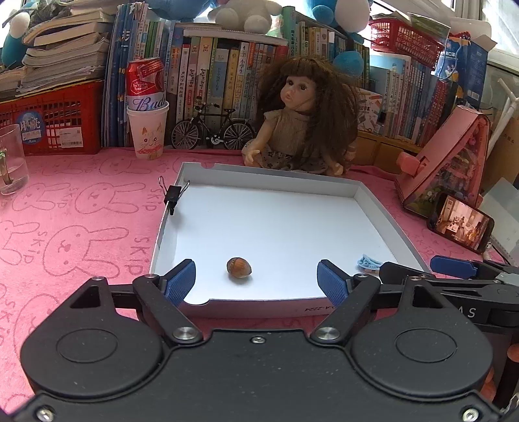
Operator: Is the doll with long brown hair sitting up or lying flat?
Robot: The doll is sitting up.
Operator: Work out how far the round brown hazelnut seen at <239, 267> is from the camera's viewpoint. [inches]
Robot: about 8.7 inches
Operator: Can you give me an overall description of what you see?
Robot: A shallow white tray with a small round brown item in it sits on a pink surface printted with rabbit outlines. Behind it are a long-haired doll, a small model bicycle, a red can on a paper cup, and rows of books with soft toys on top. Black gripper parts with blue pads fill the front of the view.
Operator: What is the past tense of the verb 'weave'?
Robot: The usual past tense of 'weave' is 'wove'.
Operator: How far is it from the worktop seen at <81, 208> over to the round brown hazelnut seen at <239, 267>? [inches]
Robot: about 9.1 inches
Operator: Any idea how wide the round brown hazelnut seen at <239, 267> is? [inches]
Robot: about 0.9 inches
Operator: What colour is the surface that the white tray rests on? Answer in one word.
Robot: Pink
